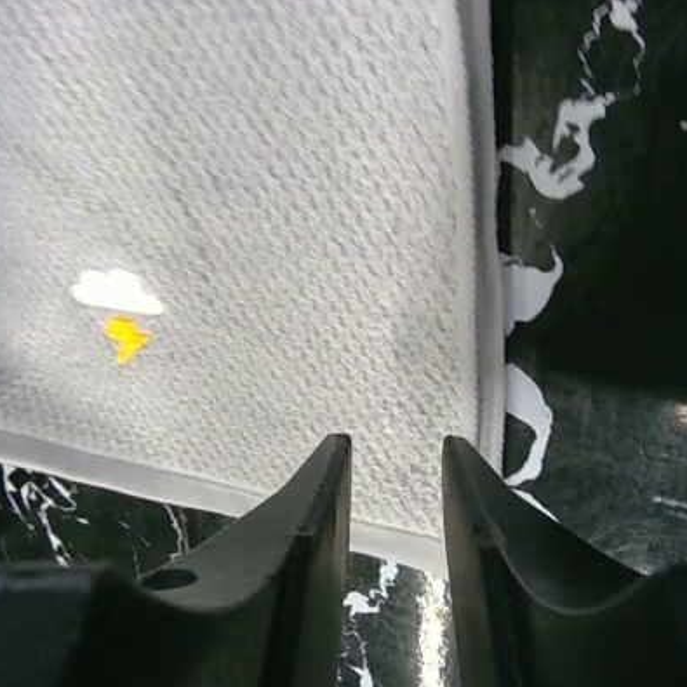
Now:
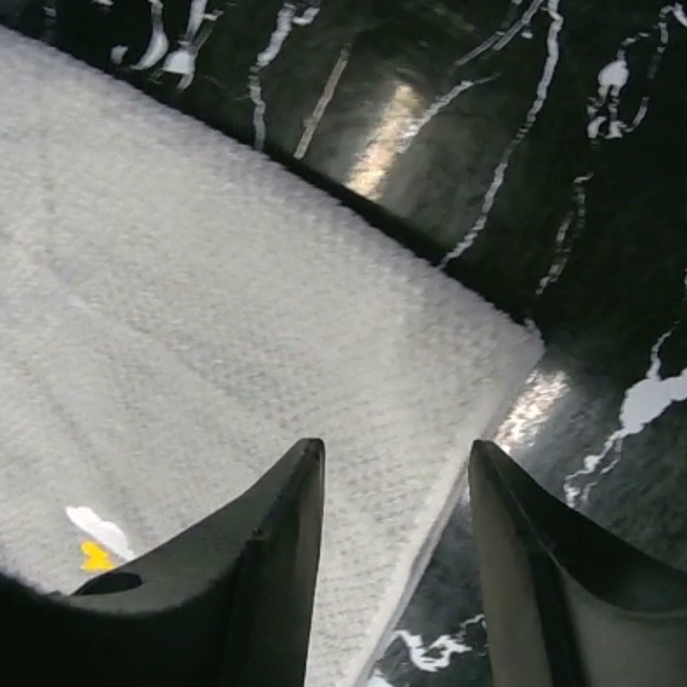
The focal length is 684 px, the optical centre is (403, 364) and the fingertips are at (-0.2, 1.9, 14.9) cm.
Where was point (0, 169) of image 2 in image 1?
out of view
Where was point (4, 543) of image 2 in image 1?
[46, 390]
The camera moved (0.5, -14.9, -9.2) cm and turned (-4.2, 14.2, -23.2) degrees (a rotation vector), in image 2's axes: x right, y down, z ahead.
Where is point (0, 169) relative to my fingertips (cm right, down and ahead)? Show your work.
Match in image 1: out of view, so can't triangulate
Depth ~ 23.7 cm
Right of the camera ~ -14.2 cm
Down from the camera ~ -6.8 cm
From the fingertips = (right, down, depth) - fingertips = (-14.2, -6.8, 23.7) - (-0.2, 1.9, 14.9) = (-14.0, -8.7, 8.8) cm
Is that point where the fingertips would close? no
